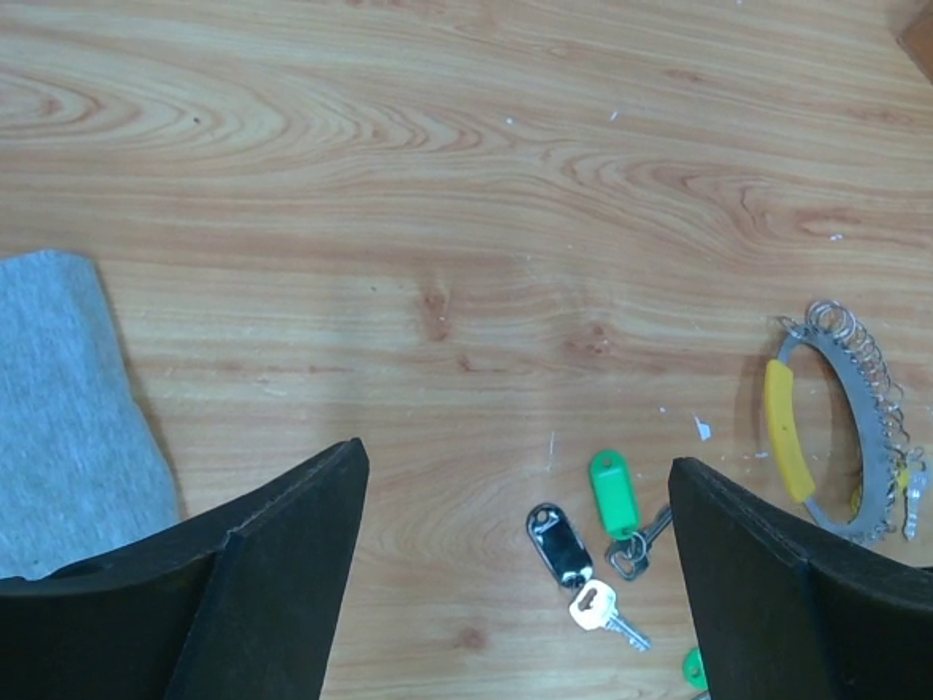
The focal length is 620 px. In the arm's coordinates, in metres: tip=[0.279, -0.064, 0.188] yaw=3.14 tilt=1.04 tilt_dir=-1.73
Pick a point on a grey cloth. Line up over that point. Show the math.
Grey cloth: pixel (86, 480)
Going straight down, the gripper lands at: (432, 468)
Offset right in the picture ≈ -0.147 m
Offset up in the picture ≈ -0.009 m
Picture right, in the arm's axes = (cos(yaw), sin(yaw)) = (cos(3.14), sin(3.14)) = (-1.000, 0.002)
Picture up, in the arm's axes = (-sin(yaw), cos(yaw)) = (-0.002, -1.000)
Move = offset right × picture right + offset up × picture up = -0.147 × (-1.000, 0.002) + (-0.009) × (-0.002, -1.000) = (0.147, 0.009) m
New position = tip + move = (0.279, -0.064) + (0.147, 0.009) = (0.426, -0.055) m
Distance to move = √(0.147² + 0.009²) = 0.147 m
Lined up before moving (within 0.02 m)? 0.147 ≥ 0.02, so no
